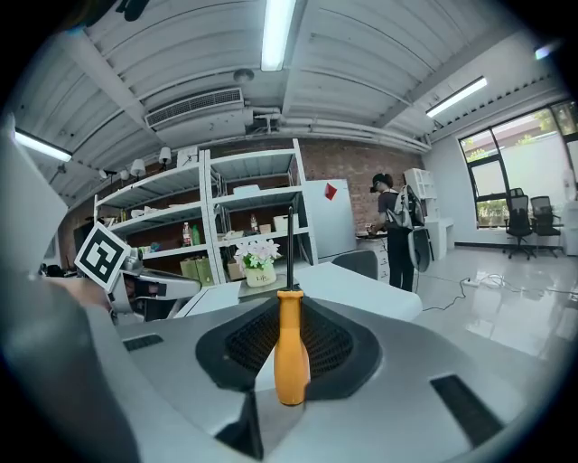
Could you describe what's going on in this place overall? This is a bright indoor workspace with a white corrugated ceiling, tube lights and a glossy pale floor. Metal shelves with assorted items stand against a brick wall, and a person in dark clothes and a cap stands further back. A tool with an orange handle is in the foreground, and office chairs sit near a window on the right.
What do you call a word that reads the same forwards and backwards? A palindrome
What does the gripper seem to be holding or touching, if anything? It seems to be a screwdriver with an orange handle.
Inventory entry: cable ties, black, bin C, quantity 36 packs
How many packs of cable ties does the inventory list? 36 packs
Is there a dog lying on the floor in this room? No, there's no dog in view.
I'd like the distance from the camera to point (358, 151). Reply in plain English. 2.2 m, roughly.
